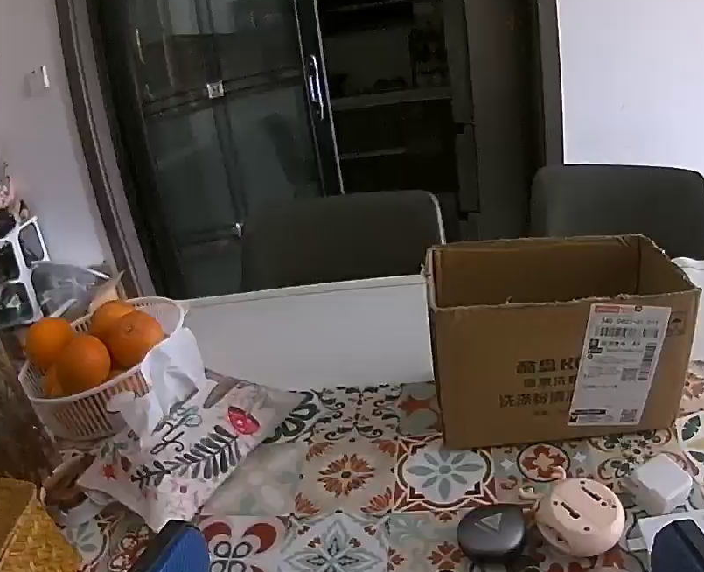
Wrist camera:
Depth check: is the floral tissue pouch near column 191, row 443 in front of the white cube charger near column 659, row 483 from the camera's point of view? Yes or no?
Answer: No.
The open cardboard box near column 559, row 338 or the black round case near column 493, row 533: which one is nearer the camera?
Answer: The black round case.
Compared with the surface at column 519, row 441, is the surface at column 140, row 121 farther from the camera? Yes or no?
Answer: Yes.
